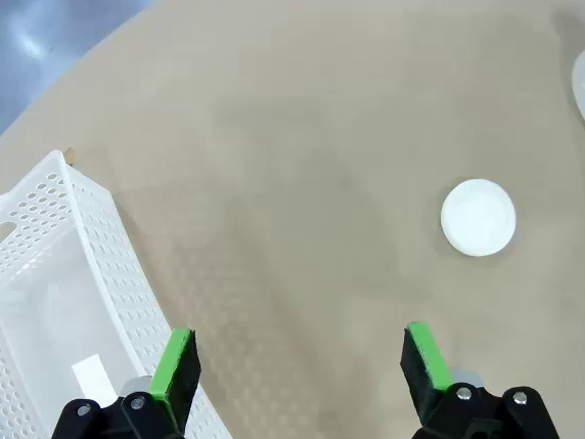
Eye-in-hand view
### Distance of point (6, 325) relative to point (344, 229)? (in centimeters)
33.2

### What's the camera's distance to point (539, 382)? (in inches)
8.5

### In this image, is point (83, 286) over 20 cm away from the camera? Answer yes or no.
Yes.

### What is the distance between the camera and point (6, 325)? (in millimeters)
275

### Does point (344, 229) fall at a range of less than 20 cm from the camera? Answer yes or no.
No.

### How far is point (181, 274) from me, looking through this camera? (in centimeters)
26.1

